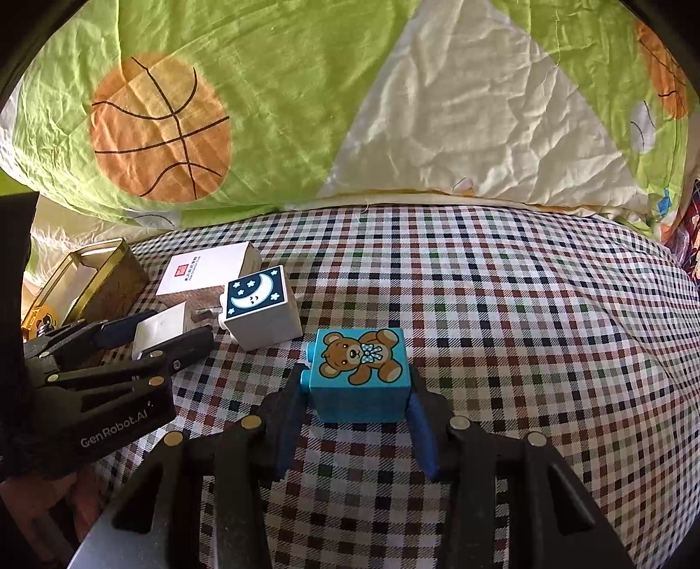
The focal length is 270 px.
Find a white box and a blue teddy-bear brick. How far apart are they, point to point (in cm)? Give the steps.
White box: at (195, 277), depth ≈ 16.2 cm
Blue teddy-bear brick: at (358, 378), depth ≈ 9.6 cm
Offset in the image plane ≈ 11.9 cm
Depth offset = 16.2 − 9.6 = 6.6 cm
Distance = √(offset in the image plane² + depth offset²) = √(11.9² + 6.6²) = 13.6 cm
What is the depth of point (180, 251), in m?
0.233
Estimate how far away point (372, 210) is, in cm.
23.1
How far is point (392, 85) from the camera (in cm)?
13.8
